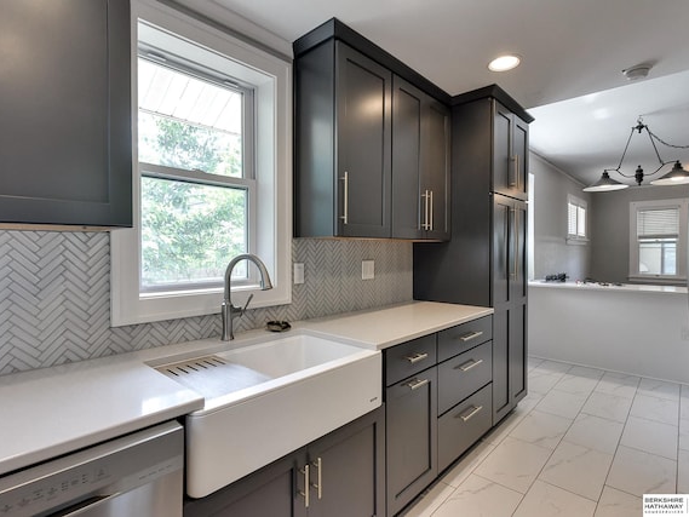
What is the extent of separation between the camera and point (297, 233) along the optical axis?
195 cm

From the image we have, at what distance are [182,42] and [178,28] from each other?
57 millimetres

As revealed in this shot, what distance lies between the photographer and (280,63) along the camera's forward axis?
6.06ft

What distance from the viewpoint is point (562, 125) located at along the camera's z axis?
3862 mm

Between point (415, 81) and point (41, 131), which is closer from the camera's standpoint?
point (41, 131)

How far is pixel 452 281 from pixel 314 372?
1.67 meters

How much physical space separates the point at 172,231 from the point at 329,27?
3.91 ft

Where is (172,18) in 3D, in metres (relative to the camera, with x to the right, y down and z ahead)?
(-0.69, -0.97, 1.46)

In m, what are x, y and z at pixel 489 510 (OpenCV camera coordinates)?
(0.70, 1.21, 1.76)

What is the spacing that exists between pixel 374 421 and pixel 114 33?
159cm

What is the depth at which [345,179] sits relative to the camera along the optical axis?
1.78 meters

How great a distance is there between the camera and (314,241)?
6.87 feet

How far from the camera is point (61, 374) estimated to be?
1123mm

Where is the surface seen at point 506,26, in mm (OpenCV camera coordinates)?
(770, -1105, 1730)

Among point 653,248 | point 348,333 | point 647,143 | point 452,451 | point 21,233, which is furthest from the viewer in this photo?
point 653,248

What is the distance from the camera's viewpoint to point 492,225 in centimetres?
241

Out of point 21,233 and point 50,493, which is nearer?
point 50,493

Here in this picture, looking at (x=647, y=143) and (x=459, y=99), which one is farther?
(x=647, y=143)

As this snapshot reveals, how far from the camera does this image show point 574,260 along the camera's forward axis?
21.5 feet

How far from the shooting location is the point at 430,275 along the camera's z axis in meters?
2.77

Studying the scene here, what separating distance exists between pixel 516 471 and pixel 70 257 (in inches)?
95.1

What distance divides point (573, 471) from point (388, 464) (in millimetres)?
1271

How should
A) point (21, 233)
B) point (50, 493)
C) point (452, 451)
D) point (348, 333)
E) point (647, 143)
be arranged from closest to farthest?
point (50, 493) → point (21, 233) → point (348, 333) → point (452, 451) → point (647, 143)
